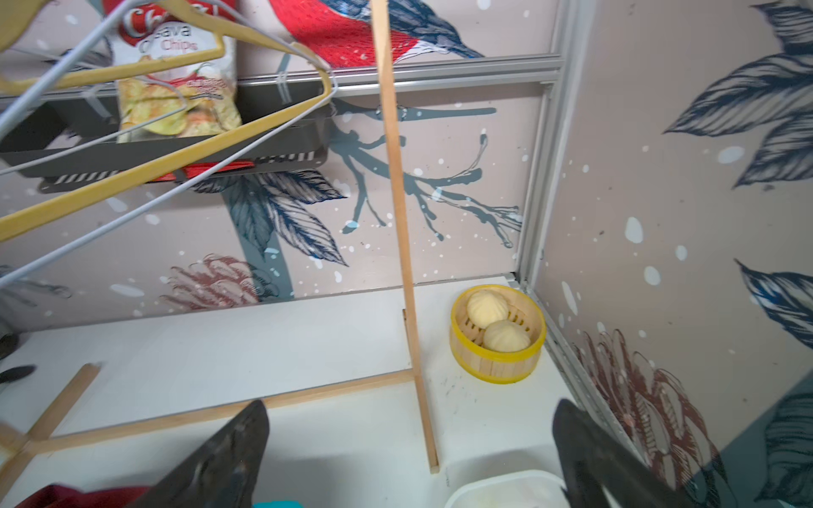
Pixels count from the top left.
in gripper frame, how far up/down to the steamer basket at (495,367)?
You'd move 27.3cm down.
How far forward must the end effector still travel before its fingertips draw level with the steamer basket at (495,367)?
Approximately 27.0cm.
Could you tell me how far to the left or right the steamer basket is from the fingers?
Approximately 13.8cm to the right.
